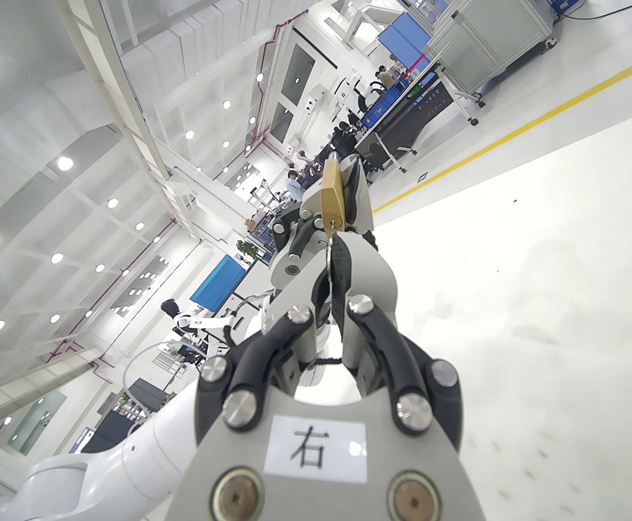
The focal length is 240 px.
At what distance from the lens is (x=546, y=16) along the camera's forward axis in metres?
1.549

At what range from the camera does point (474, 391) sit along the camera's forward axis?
21.6 cm

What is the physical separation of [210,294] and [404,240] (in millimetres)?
1784

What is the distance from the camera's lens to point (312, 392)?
0.456 meters

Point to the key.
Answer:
(330, 254)

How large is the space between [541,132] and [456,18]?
1372mm

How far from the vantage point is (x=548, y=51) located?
1.619m

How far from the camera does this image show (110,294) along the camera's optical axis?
561.5 centimetres

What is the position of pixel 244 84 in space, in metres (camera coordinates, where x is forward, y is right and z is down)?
(5.346, -1.520, -3.600)

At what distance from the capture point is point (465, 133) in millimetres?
2049

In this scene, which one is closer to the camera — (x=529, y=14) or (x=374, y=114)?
(x=529, y=14)

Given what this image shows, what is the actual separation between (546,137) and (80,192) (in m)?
5.366

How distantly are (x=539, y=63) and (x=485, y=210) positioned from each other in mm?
2348

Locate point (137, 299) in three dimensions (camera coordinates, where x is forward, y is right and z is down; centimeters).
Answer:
(574.6, -436.5, 145.0)

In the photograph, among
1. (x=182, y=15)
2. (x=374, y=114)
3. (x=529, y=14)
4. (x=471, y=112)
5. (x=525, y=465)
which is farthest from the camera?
(x=182, y=15)

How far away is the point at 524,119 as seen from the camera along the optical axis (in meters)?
1.441

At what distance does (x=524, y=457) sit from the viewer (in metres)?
0.153

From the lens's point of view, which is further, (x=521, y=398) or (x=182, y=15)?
(x=182, y=15)
